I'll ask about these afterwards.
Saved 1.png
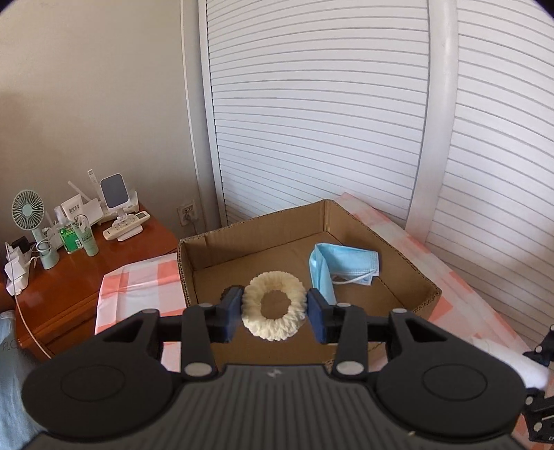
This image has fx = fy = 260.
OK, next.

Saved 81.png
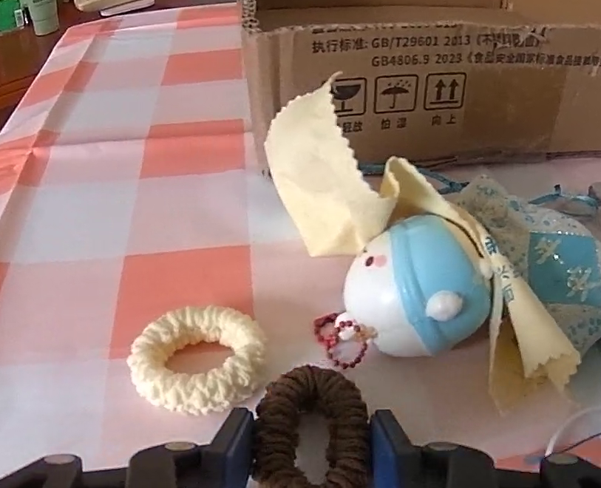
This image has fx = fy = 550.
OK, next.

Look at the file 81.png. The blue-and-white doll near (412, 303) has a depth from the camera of 6.4 in.
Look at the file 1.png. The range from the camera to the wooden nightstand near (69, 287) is 17.0 in.
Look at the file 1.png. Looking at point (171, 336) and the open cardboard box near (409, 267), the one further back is the open cardboard box near (409, 267).
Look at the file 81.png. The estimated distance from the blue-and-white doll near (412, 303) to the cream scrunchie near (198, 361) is 3.1 in.
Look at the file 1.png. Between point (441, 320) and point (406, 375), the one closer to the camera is point (406, 375).
